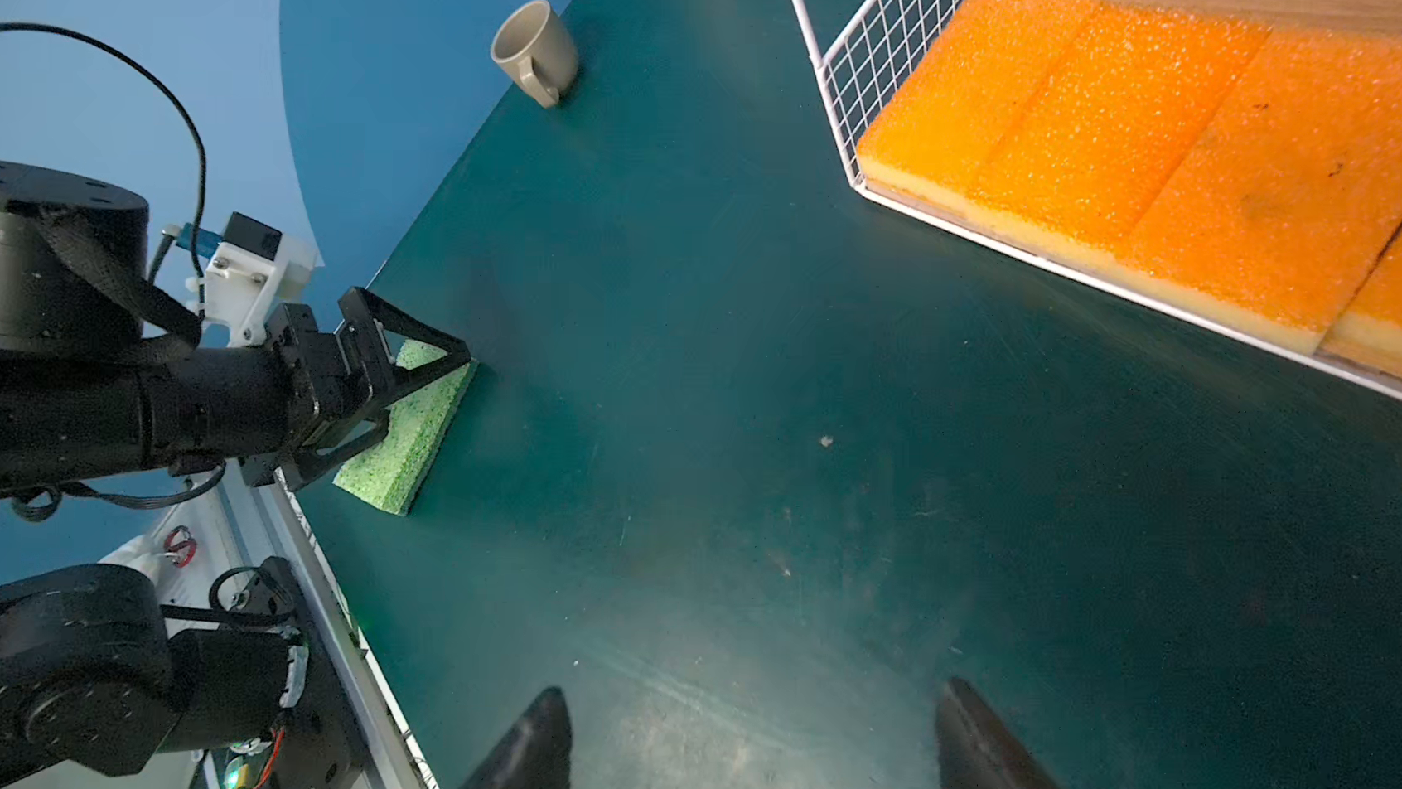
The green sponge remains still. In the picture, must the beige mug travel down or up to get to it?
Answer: Down.
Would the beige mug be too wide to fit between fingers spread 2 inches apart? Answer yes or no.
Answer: Yes.
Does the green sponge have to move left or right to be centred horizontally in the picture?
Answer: Right.
